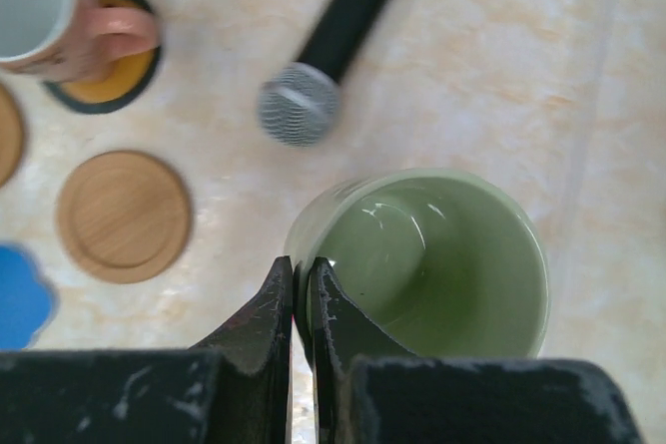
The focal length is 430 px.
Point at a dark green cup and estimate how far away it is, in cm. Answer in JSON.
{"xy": [424, 238], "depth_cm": 19.5}
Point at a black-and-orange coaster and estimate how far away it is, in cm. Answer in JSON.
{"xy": [89, 97], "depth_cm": 29.3}
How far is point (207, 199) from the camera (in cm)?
30.1
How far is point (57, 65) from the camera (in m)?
0.23
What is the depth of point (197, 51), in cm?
29.8
